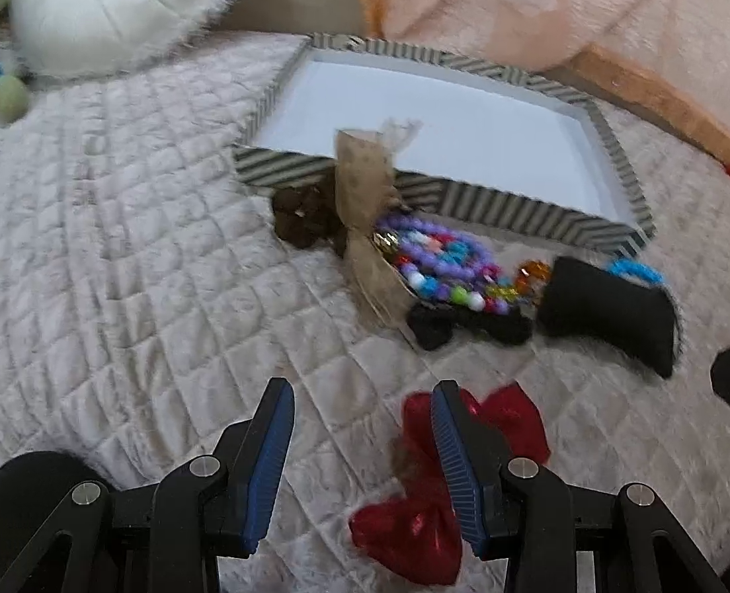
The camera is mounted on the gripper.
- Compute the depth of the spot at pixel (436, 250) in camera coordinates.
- It's about 24.8 cm away.
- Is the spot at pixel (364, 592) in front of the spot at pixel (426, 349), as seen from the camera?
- Yes
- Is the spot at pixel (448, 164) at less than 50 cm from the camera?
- Yes
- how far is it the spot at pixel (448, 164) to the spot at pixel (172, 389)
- That's roughly 26.3 cm.
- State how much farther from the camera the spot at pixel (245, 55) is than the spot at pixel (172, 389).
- That's about 22.2 cm.
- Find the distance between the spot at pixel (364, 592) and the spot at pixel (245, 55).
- Roughly 52.8 cm in a straight line.
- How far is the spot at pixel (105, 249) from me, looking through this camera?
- 24.2 cm from the camera.
